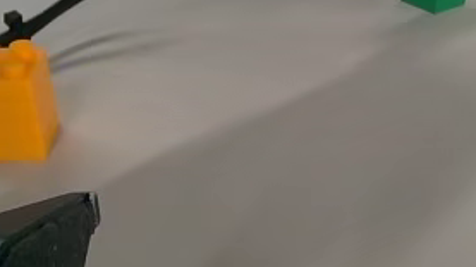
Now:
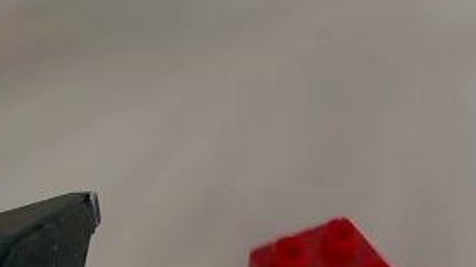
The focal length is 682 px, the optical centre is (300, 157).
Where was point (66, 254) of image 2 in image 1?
on the gripper
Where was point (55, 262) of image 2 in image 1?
on the gripper
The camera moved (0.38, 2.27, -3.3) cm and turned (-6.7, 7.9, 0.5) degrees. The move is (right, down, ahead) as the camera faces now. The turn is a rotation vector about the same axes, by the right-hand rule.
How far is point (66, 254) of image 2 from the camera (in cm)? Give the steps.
Same point in image 1: it moves with the camera, so can't triangulate
Depth by eye ≈ 8.9 cm
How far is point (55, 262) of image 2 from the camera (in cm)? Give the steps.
Same point in image 1: it moves with the camera, so can't triangulate
Depth by eye ≈ 8.5 cm
